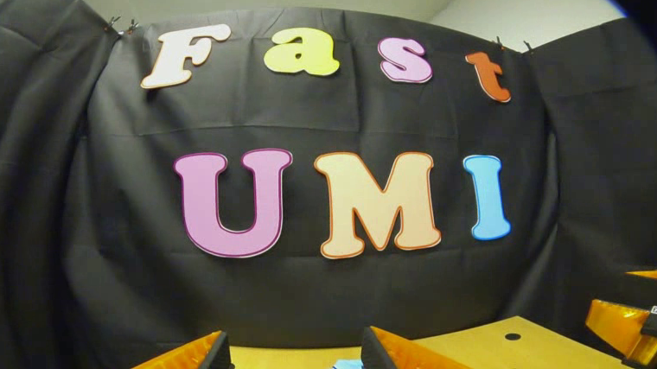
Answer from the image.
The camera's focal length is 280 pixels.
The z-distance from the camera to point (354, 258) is 68.6 cm.
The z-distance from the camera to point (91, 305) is 51.5 cm.
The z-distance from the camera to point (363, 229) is 69.8 cm.
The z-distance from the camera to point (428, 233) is 71.7 cm.
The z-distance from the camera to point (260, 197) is 67.6 cm.
